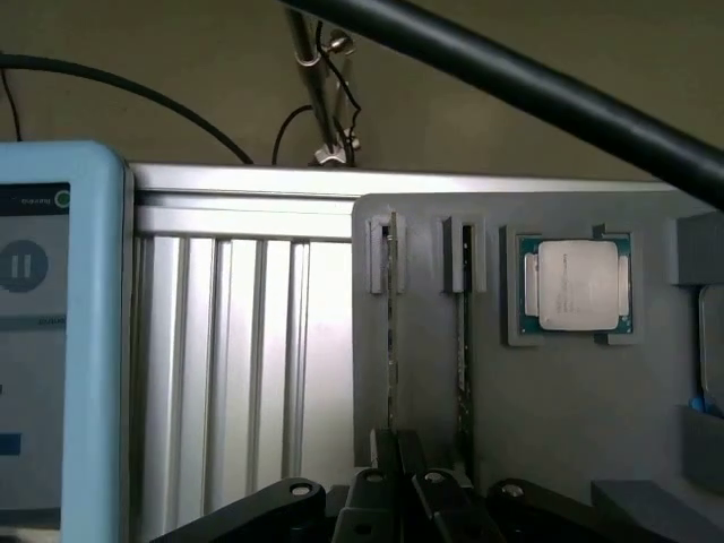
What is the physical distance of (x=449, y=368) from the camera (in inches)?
8.65

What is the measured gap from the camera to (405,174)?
228 millimetres

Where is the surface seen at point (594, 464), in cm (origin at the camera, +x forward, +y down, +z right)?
(21.8, 9.3, 11.6)

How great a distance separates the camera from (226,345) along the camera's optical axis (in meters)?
0.229

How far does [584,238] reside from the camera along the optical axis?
0.218 m

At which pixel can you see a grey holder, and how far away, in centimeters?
[567, 430], 21.9 centimeters

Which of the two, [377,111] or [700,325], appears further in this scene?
[377,111]

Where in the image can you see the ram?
(391,341)

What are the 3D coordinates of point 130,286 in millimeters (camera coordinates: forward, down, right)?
(209, 5, -109)

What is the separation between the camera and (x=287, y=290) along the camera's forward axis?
229mm

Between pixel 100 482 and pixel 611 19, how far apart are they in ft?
4.673

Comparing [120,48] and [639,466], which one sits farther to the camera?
[120,48]

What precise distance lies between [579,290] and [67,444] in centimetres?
23.7

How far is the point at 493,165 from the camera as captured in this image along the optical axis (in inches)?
43.26

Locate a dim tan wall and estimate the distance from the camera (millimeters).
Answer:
(169,44), 1121 millimeters

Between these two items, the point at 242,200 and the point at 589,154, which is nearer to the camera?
the point at 242,200

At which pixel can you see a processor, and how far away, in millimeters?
(578, 284), 207 millimeters

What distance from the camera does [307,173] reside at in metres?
0.230

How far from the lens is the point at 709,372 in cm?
20.7

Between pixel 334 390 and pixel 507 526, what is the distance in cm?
13.7

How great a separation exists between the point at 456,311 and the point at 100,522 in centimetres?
18.3
